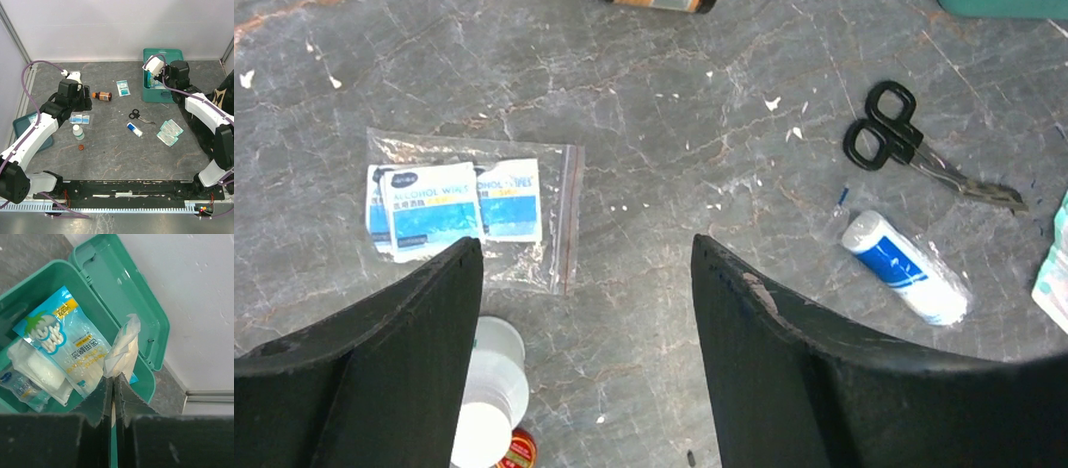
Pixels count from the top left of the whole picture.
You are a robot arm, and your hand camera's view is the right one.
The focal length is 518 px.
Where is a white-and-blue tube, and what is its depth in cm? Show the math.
Position in the image: (903, 267)
Endpoints: (851, 223), (960, 319)
Apparent size = sqrt((960 - 851)^2 + (319 - 223)^2) = 145 px
Physical size: about 9.1 cm
Distance from the camera = focal length * physical size / apparent size = 518 * 9.1 / 145 = 32.5 cm
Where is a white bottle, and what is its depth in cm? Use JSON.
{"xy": [489, 383], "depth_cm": 23.1}
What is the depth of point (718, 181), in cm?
32.8
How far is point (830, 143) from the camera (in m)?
0.339
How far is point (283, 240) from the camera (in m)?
0.292
